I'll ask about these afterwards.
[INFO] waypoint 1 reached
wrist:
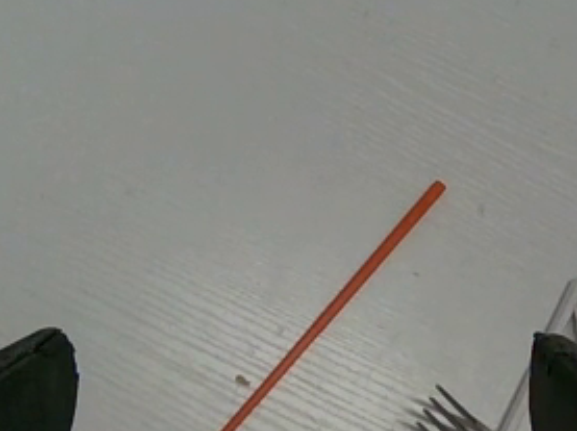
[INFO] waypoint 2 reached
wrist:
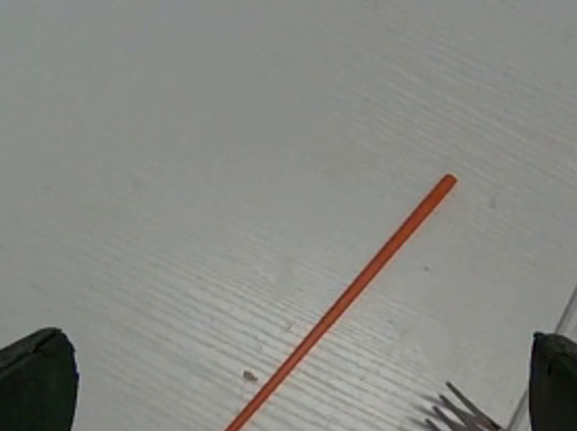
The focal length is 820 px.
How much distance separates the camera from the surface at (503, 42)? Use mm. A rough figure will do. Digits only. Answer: 449
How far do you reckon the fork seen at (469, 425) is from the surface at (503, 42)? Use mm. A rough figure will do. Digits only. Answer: 210
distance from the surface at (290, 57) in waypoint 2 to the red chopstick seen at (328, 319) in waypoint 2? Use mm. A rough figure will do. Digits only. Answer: 140
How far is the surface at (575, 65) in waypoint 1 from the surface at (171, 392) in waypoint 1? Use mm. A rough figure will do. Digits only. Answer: 288
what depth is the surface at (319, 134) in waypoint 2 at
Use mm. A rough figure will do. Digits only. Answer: 417
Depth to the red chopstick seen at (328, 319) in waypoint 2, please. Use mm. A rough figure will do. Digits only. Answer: 383
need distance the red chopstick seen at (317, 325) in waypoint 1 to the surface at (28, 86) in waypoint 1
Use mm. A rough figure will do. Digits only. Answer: 184
